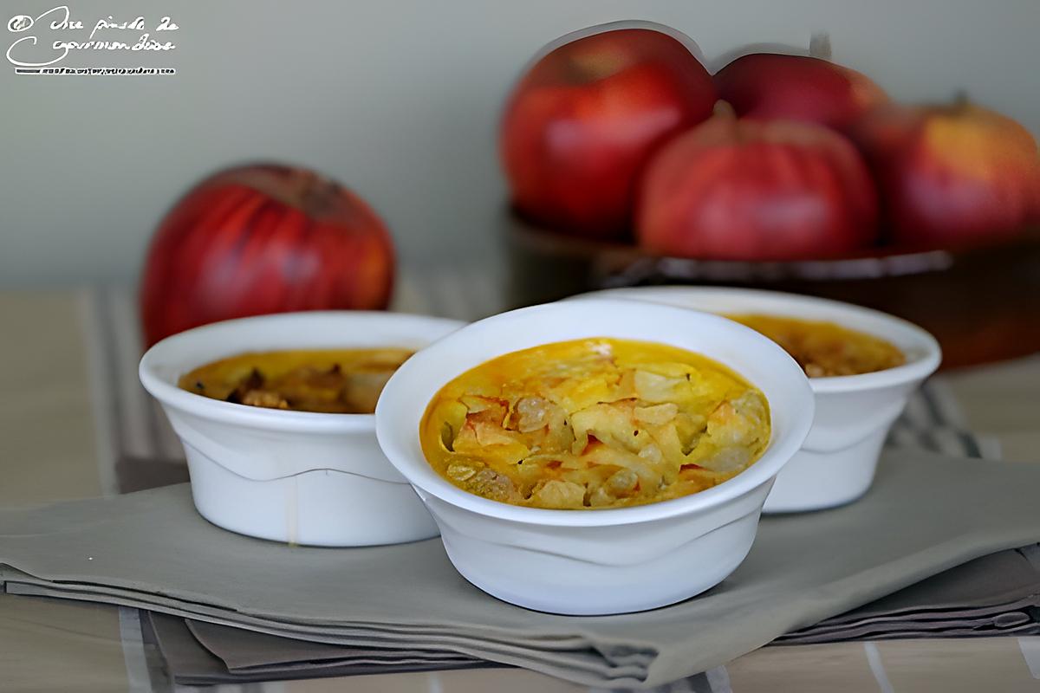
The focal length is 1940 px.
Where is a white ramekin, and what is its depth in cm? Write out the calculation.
Location: (597, 536)
Edge pixels: (406, 477), (796, 449)
Size in the image = √((796 - 406)² + (477 - 449)²) = 391 px
Actual size ≈ 10.0 cm
Depth = focal length · actual size / size in the image = 1940 · 10.0 / 391 = 49.6 cm
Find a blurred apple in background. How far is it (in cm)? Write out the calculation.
Location: (263, 251)
Edge pixels: (145, 270), (388, 233)
Size in the image = √((388 - 145)² + (270 - 233)²) = 246 px
Actual size ≈ 9.0 cm
Depth = focal length · actual size / size in the image = 1940 · 9.0 / 246 = 71.0 cm
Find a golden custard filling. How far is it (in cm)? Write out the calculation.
Location: (594, 425)
Edge pixels: (419, 431), (769, 418)
Size in the image = √((769 - 419)² + (431 - 418)²) = 350 px
Actual size ≈ 9.5 cm
Depth = focal length · actual size / size in the image = 1940 · 9.5 / 350 = 52.7 cm
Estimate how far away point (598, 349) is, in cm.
55.7
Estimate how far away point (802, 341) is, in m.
0.611
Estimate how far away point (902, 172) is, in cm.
71.4
